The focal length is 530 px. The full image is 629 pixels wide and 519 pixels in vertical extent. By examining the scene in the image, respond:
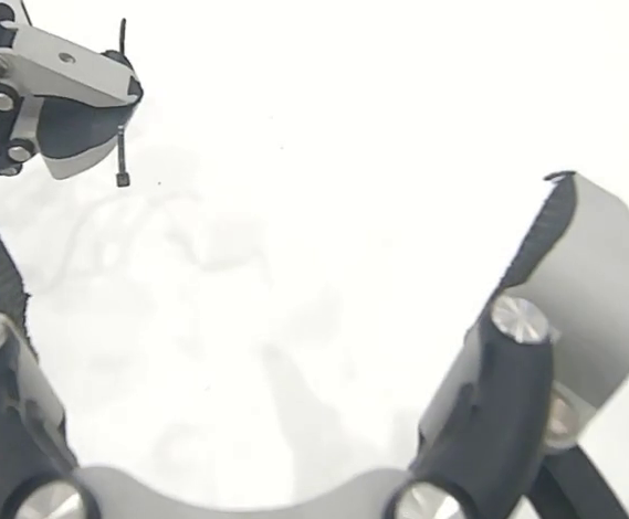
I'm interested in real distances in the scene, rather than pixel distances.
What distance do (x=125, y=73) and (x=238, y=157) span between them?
6.01 inches

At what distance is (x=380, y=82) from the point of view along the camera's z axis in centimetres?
34.1

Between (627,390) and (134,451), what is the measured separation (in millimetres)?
248

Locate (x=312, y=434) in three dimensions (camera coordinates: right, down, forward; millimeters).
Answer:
(-1, 86, 272)

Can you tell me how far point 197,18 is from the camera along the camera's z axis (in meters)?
0.384

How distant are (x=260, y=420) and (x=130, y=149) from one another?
208mm

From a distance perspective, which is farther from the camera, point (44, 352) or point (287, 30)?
point (287, 30)

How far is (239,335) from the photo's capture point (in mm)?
294

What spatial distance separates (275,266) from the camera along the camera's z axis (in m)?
0.305

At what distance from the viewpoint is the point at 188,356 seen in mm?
293

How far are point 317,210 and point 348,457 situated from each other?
13.8 cm

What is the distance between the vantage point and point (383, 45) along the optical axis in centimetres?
35.2

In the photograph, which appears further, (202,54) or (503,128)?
(202,54)

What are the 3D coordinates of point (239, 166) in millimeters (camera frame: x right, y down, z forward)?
(-50, -67, 332)

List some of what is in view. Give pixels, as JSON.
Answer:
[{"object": "thin black plastic zip tie", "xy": [123, 179]}]

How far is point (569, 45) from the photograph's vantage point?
0.332 metres

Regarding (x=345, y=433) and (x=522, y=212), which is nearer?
(x=345, y=433)

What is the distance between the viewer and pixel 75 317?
0.307 m
